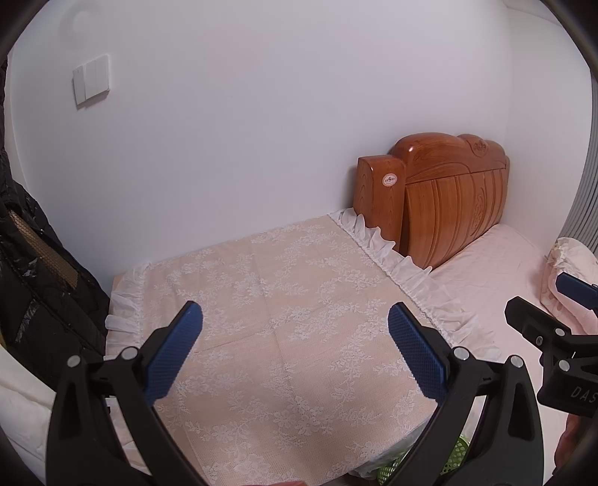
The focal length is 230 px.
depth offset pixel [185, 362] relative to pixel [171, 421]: 9.3 cm
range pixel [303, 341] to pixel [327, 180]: 44.6 cm
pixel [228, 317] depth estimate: 42.5 cm
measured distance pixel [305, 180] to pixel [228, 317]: 40.2 cm
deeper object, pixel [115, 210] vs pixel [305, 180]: pixel [305, 180]
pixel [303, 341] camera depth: 38.4 cm
